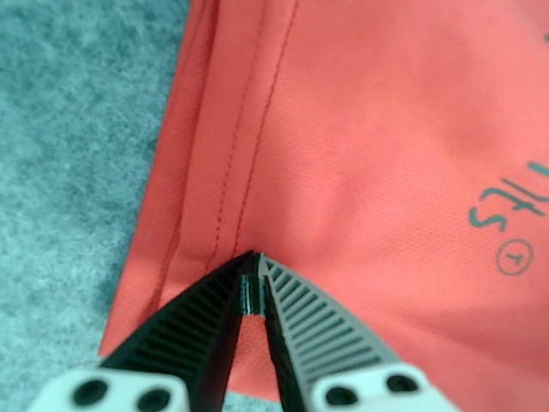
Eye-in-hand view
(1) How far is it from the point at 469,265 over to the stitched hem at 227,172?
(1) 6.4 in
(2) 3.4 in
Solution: 2
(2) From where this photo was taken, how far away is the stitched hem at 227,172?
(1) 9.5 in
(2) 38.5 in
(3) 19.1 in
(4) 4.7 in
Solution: 4
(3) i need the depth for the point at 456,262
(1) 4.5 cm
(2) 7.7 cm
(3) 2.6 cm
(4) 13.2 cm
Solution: 4
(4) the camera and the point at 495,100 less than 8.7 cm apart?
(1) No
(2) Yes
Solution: 1
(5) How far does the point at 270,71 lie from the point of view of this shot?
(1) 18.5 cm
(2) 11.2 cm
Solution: 2
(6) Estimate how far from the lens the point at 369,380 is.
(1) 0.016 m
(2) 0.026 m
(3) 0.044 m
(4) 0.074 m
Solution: 4
